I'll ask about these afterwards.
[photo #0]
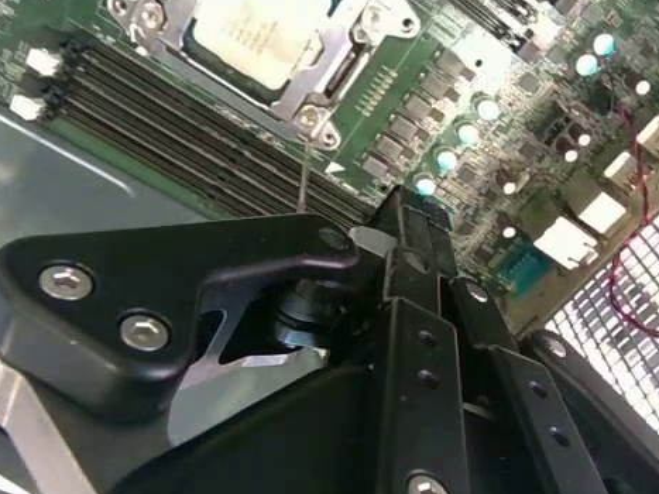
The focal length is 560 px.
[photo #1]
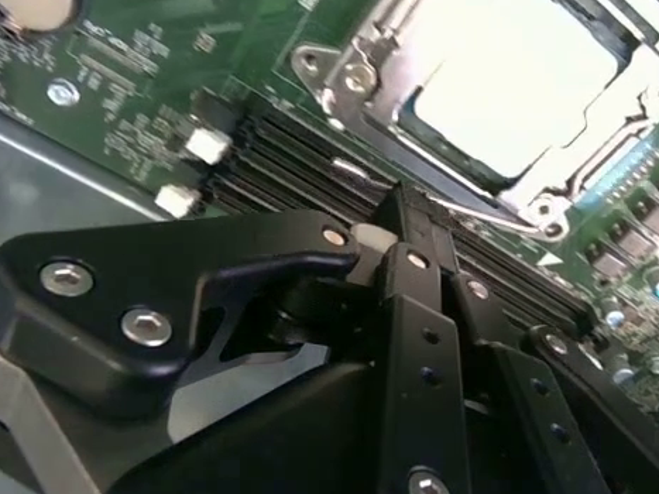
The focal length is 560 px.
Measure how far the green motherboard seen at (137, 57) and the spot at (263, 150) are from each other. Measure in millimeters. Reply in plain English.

The real-world distance between the green motherboard seen at (137, 57) and the spot at (263, 150) is approximately 42 millimetres.

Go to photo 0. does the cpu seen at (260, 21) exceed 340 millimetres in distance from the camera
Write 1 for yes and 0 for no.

0

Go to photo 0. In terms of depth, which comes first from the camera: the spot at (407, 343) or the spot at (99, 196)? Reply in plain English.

Of the spot at (407, 343) and the spot at (99, 196), the shallower in depth is the spot at (407, 343).

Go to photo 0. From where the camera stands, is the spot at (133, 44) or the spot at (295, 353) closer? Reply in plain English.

In the depth comparison of the spot at (133, 44) and the spot at (295, 353), the closer one is the spot at (295, 353).

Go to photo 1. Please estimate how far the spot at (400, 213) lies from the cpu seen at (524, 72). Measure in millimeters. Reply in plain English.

The 3D distance between the spot at (400, 213) and the cpu seen at (524, 72) comes to 50 millimetres.

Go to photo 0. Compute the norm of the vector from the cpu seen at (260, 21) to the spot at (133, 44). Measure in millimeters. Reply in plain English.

Taking depth into account, the cpu seen at (260, 21) and the spot at (133, 44) are 54 millimetres apart.

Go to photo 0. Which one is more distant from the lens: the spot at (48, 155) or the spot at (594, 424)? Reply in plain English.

Checking the spot at (48, 155) against the spot at (594, 424), the farther from the camera turns out to be the spot at (48, 155).

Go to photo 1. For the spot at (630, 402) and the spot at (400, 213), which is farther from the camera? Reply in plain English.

Of the spot at (630, 402) and the spot at (400, 213), the one farther from the camera is the spot at (400, 213).

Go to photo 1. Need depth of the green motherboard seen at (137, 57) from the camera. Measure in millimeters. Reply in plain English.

Along the camera's viewing axis, the green motherboard seen at (137, 57) is 157 millimetres out.

